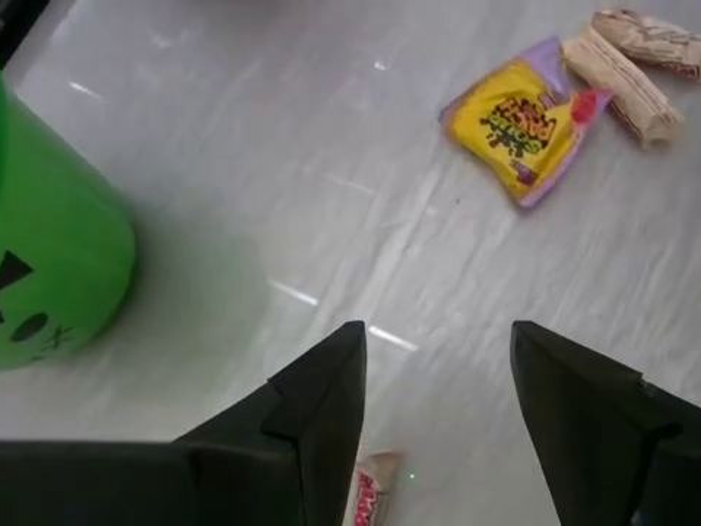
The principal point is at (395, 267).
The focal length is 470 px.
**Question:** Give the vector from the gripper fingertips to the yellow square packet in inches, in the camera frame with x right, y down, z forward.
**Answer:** 2.4, -4.1, 6.2

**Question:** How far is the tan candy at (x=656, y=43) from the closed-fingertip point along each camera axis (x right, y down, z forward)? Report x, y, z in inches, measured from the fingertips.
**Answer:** 5.5, -5.8, 6.2

